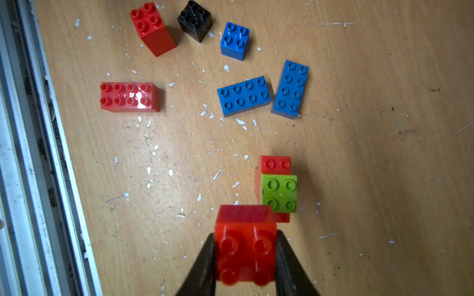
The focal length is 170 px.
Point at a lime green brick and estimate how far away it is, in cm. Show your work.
Position in the image: (279, 191)
Opposite edges: (260, 193), (296, 193)
Size in pixels = 296 − 260 = 36 px
True size ≈ 3.2 cm
Depth = focal length × true size / size in pixels = 170 × 3.2 / 36 = 15.1 cm
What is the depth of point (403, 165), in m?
0.232
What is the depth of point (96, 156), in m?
0.224
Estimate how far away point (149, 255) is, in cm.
22.0
